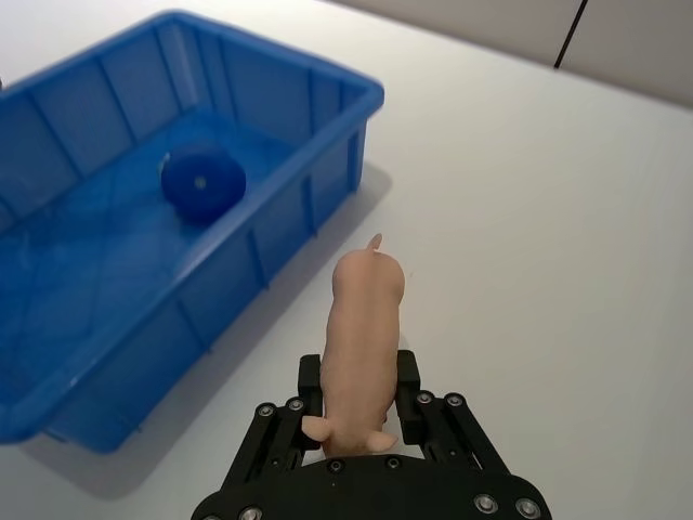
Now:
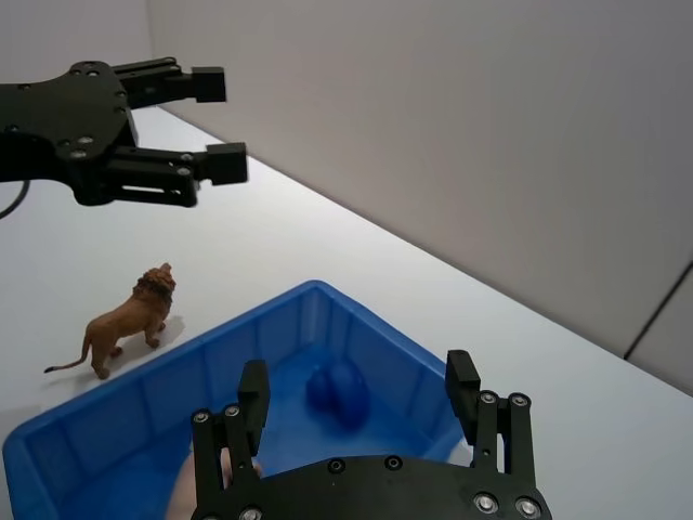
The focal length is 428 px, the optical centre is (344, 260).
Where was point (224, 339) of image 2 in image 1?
[60, 86]
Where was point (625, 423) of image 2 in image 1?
[552, 120]
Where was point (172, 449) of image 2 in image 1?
[44, 226]
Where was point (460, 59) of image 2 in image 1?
out of view
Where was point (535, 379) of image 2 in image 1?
[457, 99]
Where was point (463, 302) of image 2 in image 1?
[375, 43]
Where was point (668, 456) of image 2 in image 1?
[594, 139]
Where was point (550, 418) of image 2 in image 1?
[473, 129]
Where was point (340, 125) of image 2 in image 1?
out of view
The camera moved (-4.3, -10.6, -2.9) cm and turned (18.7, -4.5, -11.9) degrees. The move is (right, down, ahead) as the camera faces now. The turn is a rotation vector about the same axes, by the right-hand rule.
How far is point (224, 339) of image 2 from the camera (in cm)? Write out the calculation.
Same point in image 1: (60, 86)
Lens distortion: small
With the camera's turn undone = (60, 86) rotated by (-18.7, 4.5, 11.9) degrees = (150, 194)
Disparity in y = 194 - 339 = -145 px
Pixels from centre = 194 - 260 = -66 px
Depth = (focal length × move down - pixels from centre × move ahead) / disparity = (428 × (-10.6) - (-66) × (-2.9)) / (-145) = (-4536.8 - 191.4) / (-145) = -4728.2 / (-145) = 32.6 cm
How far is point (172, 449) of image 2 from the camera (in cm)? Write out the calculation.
Same point in image 1: (44, 226)
Lens distortion: small
With the camera's turn undone = (44, 226) rotated by (-18.7, 4.5, 11.9) degrees = (89, 309)
Disparity in y = 309 - 449 = -140 px
Pixels from centre = 309 - 260 = 49 px
Depth = (focal length × move down - pixels from centre × move ahead) / disparity = (428 × (-10.6) - 49 × (-2.9)) / (-140) = (-4536.8 - (-142.1)) / (-140) = -4394.7 / (-140) = 31.4 cm
